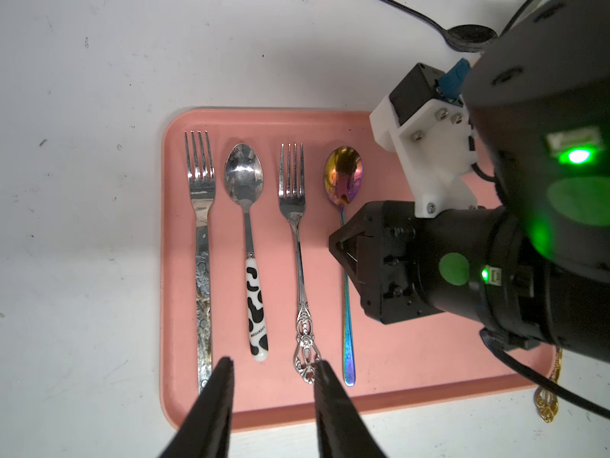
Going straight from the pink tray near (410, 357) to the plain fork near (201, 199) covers 0.25 m.
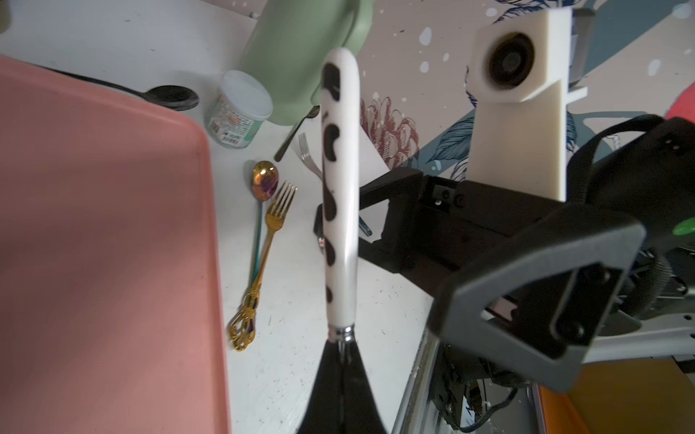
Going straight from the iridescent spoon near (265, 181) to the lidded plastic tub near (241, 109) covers 0.09 m.
